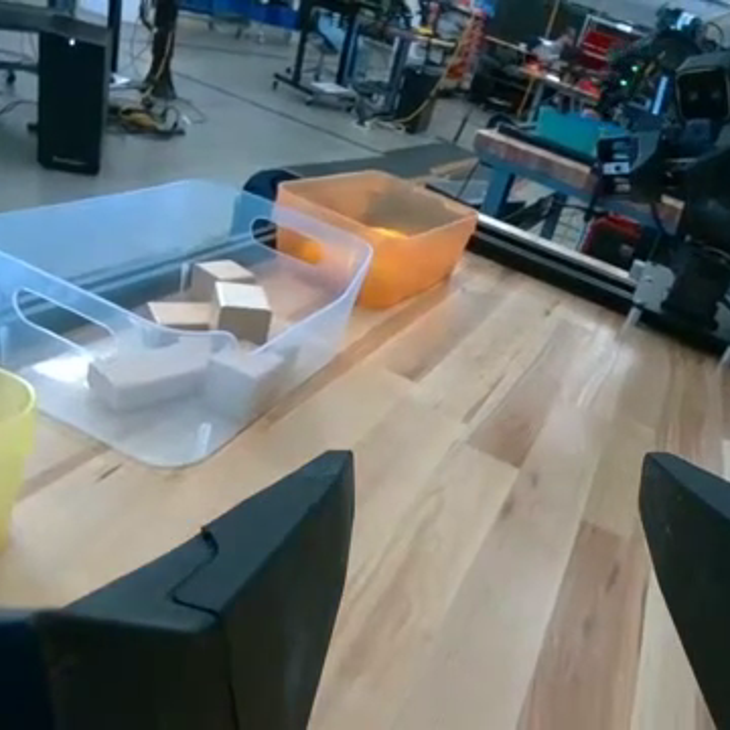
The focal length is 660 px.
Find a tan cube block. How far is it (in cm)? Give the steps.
Pixel: (240, 317)
Endpoints: (215, 310), (271, 315)
Apparent span = √((271 - 215)² + (315 - 310)²) = 56 px
Physical span ≈ 3.1 cm
Depth = focal length × physical span / apparent span = 660 × 3.1 / 56 = 36.5 cm
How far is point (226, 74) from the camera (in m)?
5.43
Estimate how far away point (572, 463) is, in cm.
42.2
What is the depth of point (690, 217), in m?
0.64
